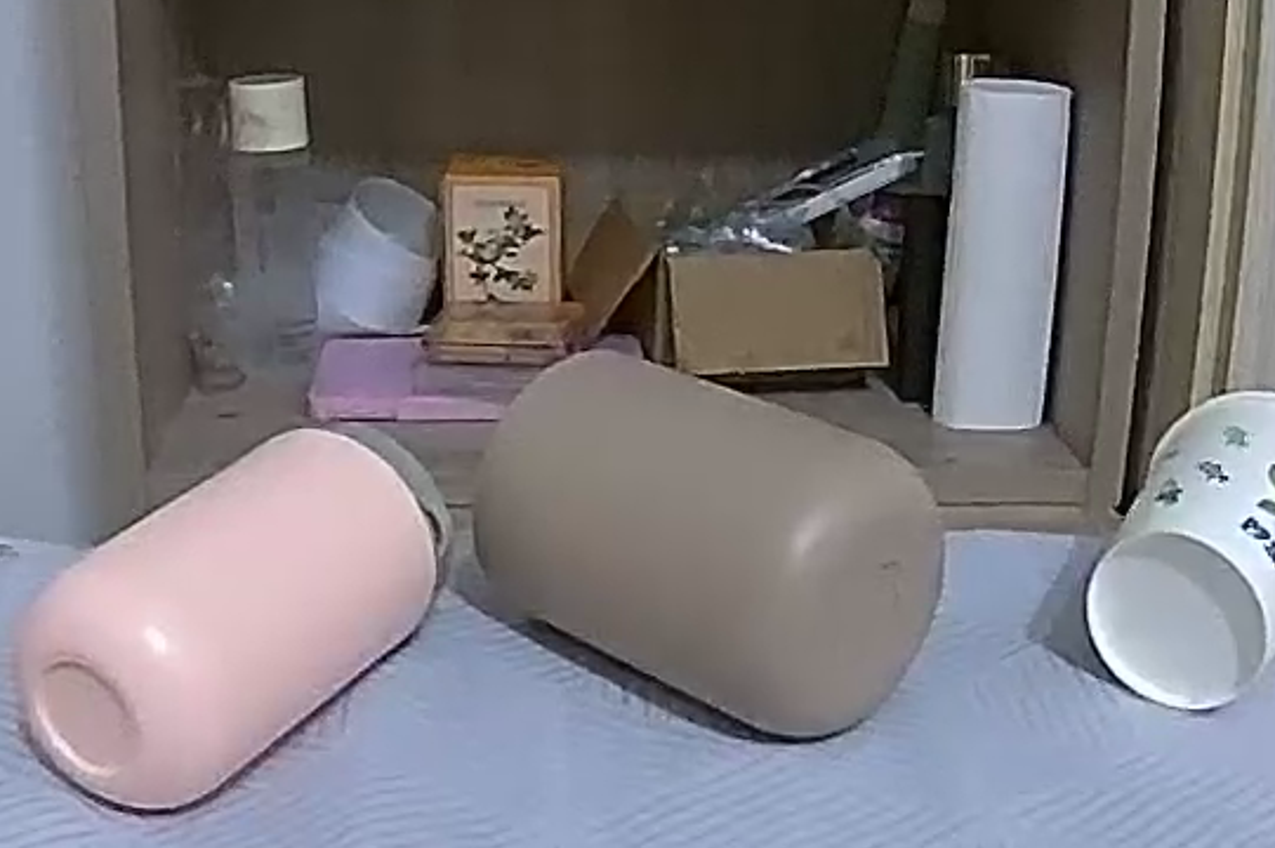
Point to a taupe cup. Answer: 708,571
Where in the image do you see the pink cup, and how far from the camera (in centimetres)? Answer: 225,618, 39 cm
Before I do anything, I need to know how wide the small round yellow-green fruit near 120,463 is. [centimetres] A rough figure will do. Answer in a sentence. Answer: I can't tell, because I don't see any small round yellow-green fruit.
